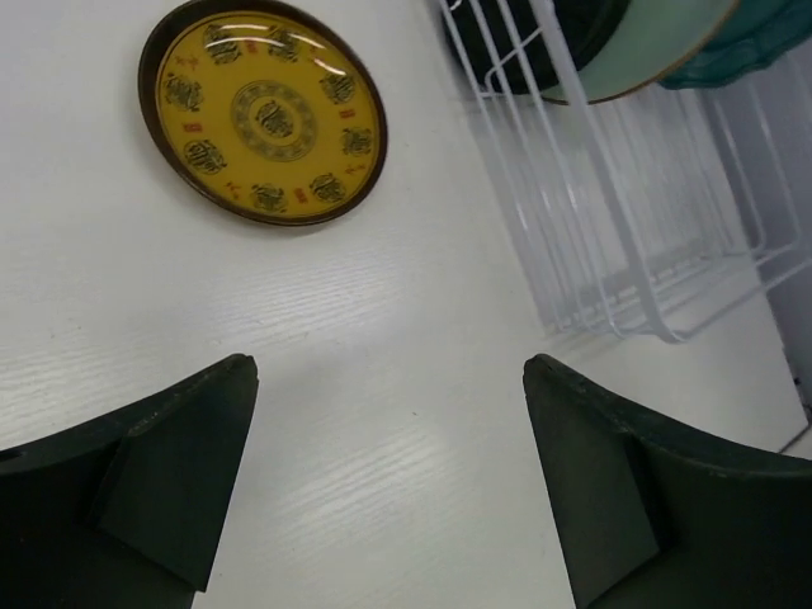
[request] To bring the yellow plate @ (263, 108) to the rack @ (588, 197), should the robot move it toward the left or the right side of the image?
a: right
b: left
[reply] a
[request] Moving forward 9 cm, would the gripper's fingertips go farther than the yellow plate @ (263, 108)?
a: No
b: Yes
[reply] a
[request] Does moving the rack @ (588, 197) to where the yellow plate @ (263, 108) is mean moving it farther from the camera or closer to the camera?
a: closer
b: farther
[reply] a
